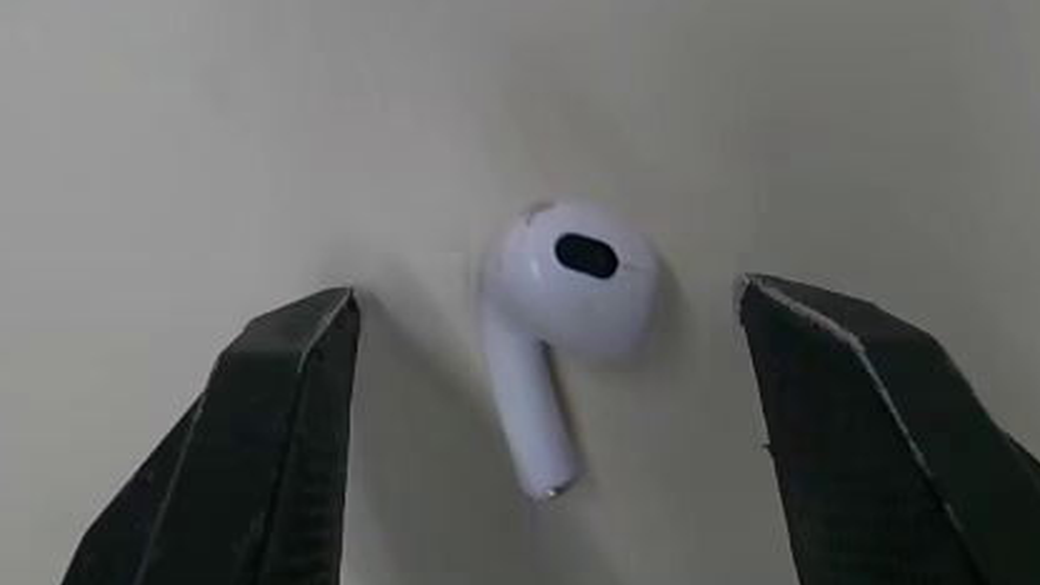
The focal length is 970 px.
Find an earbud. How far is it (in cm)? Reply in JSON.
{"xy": [566, 276], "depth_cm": 9.8}
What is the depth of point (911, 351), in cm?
7.6
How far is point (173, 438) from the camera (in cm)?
7.4
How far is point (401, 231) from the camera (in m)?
0.102
